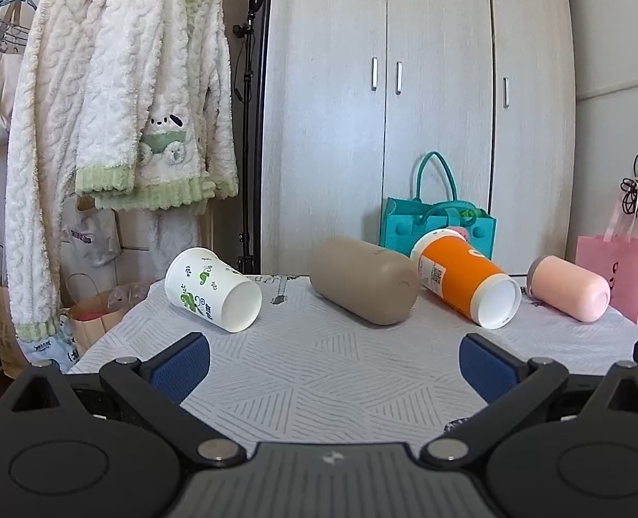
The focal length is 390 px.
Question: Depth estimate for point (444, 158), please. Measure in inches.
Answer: 42.9 inches, roughly.

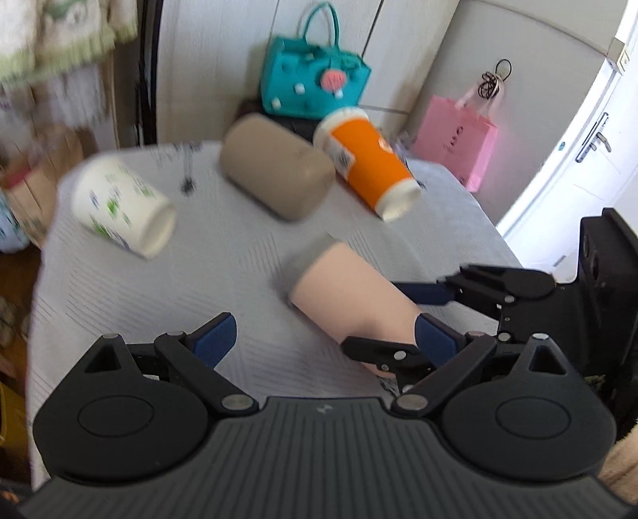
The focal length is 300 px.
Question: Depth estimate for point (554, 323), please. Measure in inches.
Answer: 5.5 inches, roughly.

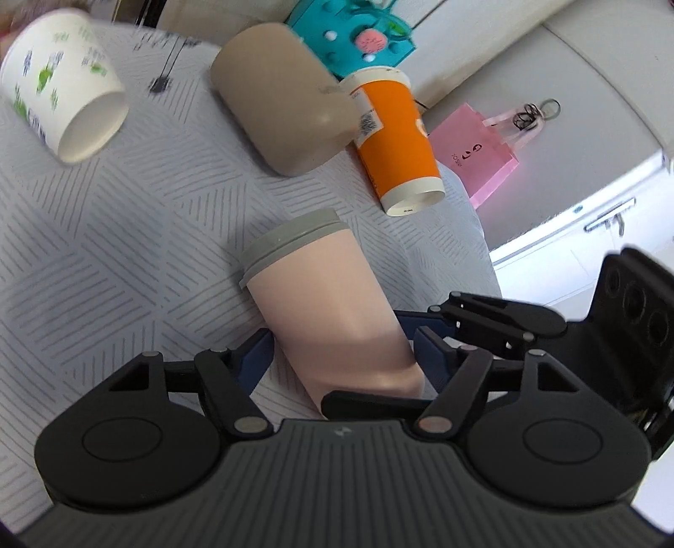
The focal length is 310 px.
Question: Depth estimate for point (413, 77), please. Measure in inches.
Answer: 38.7 inches, roughly.

